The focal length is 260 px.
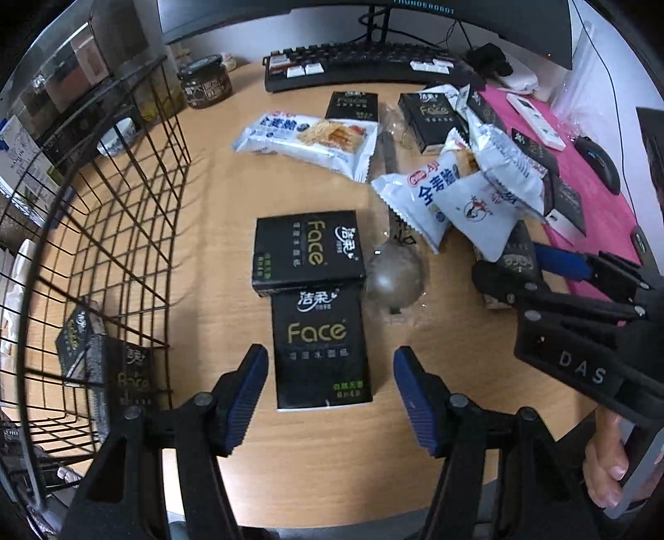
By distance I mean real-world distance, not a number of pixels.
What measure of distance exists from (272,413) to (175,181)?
204 mm

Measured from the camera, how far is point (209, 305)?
145 millimetres

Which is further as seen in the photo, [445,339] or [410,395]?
[445,339]

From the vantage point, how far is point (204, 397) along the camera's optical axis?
0.072 m

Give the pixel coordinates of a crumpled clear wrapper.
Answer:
(394,278)

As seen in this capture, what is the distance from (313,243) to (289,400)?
0.248 ft

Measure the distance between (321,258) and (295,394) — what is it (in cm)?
6.5

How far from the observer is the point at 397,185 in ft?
0.425

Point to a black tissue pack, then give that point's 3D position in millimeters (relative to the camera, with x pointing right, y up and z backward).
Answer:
[322,347], at (-3, -29, -111)

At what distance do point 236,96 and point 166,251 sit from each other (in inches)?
8.55

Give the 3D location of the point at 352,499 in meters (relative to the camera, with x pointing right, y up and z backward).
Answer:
(0.013, -0.118, -0.101)

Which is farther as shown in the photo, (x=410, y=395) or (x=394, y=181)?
(x=394, y=181)

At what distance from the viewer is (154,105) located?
0.214 meters

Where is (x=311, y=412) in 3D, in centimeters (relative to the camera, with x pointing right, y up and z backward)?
(-0.9, -6.8, -12.0)

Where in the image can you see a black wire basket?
[104, 233]

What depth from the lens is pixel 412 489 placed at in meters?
0.100

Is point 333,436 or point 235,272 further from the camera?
point 235,272

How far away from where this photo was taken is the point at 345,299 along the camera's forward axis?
0.119 m

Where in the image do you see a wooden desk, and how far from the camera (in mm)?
(316, 465), 109 mm

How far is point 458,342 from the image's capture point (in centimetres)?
12.7

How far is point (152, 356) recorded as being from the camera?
123mm
